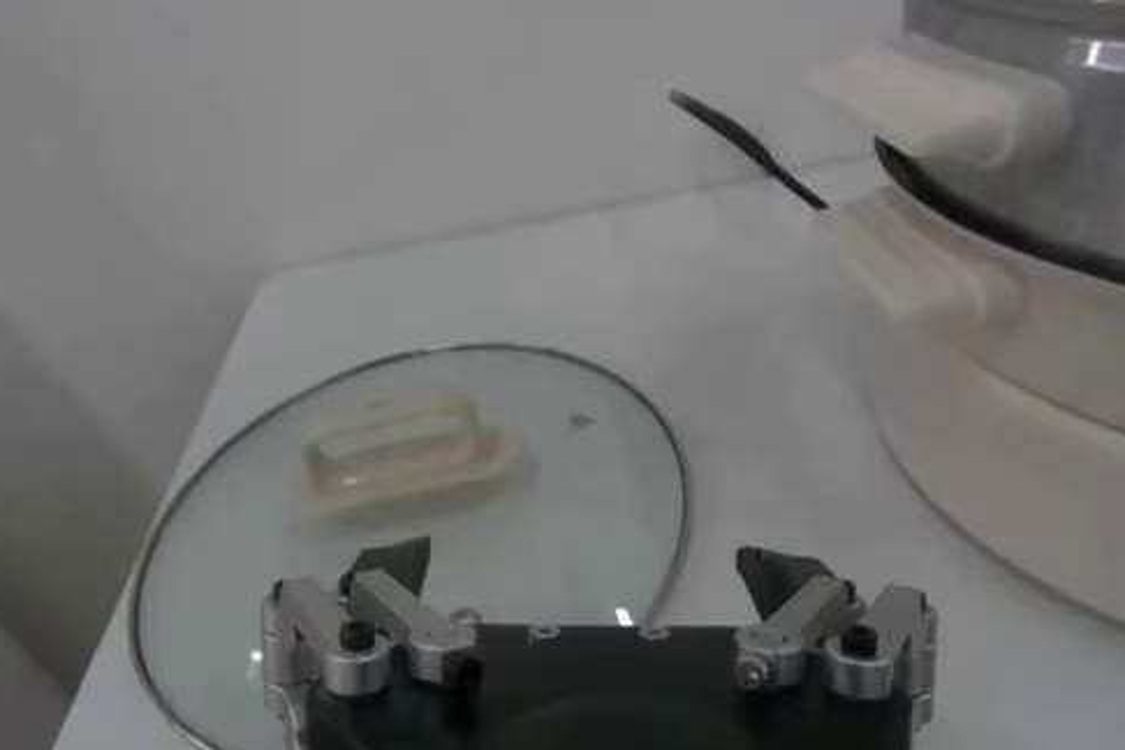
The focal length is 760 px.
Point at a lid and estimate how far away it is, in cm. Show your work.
Location: (491, 447)
Opposite edges: (133, 648), (665, 426)
Span in pixels = sqrt((665 - 133)**2 + (648 - 426)**2) = 576 px
Physical span ~ 28.2 cm
Depth = focal length * physical span / span in pixels = 760 * 28.2 / 576 = 37.2 cm
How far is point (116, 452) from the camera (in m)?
0.733
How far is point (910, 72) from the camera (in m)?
0.252
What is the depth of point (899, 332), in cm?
34.8
